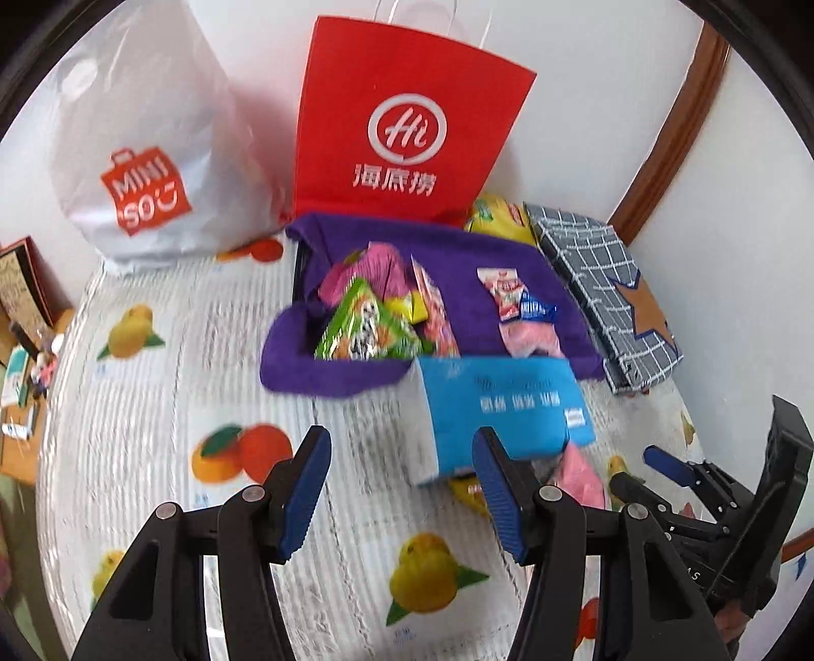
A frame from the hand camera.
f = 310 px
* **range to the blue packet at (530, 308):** 33.7 cm
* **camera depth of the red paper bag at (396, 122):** 25.9 cm
